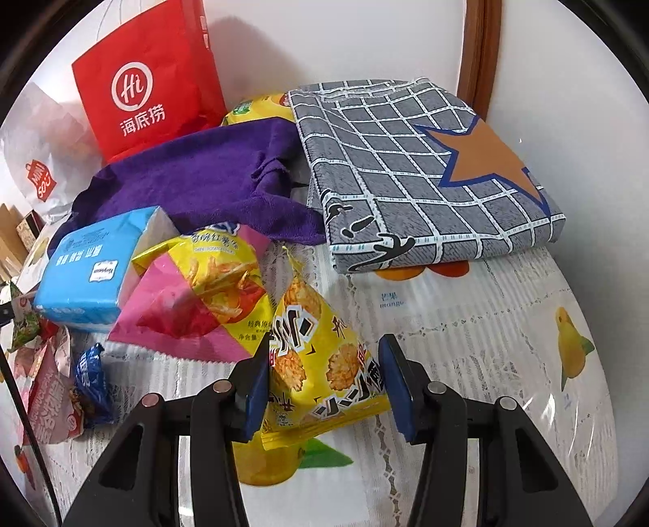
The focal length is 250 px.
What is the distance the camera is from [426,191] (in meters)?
0.196

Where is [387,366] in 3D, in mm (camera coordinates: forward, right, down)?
(100, 24, 39)

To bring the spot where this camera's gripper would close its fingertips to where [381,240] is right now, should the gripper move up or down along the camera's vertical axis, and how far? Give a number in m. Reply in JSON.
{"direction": "up", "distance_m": 0.058}

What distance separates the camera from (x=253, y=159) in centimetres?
26.8

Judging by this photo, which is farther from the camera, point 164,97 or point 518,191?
point 164,97

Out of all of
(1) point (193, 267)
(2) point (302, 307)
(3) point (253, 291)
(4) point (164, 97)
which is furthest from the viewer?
(4) point (164, 97)

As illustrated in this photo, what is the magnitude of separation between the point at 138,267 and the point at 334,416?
5.48 inches

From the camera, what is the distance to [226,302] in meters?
0.127

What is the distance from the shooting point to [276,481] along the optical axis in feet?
0.316

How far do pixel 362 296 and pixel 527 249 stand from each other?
0.181m

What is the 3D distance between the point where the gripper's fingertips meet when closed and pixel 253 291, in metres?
0.053

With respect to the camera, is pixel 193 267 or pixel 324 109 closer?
pixel 193 267

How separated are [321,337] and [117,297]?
0.119 metres

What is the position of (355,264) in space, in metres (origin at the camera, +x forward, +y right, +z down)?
(0.158, 0.016, -0.007)

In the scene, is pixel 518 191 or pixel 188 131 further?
pixel 188 131

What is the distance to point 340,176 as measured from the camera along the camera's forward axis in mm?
177

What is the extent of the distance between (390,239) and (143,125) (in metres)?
0.400

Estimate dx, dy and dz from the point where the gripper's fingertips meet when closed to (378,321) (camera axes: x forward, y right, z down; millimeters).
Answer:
(26, 30, -8)

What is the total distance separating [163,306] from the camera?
10.5cm

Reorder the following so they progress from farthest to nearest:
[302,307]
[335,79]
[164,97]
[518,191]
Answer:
[335,79]
[164,97]
[518,191]
[302,307]

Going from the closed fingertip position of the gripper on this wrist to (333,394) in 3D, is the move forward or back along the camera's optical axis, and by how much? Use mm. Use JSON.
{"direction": "back", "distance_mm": 40}

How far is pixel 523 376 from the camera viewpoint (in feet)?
0.402

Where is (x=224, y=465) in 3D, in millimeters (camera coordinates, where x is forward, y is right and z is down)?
(44, -26, 46)

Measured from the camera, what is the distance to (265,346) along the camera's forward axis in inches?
4.03

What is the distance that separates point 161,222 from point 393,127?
0.913 ft

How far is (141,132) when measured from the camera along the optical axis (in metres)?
0.259

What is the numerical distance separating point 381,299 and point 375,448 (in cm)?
9.5
